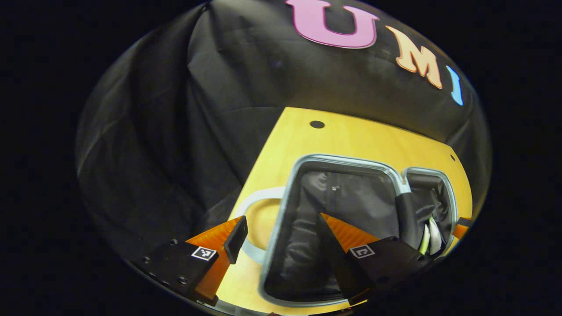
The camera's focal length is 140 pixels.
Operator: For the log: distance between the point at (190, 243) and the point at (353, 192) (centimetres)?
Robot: About 26.0 centimetres
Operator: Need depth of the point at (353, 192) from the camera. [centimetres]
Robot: About 23.3 centimetres
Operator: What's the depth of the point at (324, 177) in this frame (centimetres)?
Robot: About 26.2 centimetres
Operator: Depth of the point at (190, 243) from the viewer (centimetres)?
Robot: About 6.5 centimetres
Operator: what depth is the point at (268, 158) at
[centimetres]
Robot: About 36.1 centimetres
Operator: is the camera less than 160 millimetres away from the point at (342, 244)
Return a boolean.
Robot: True
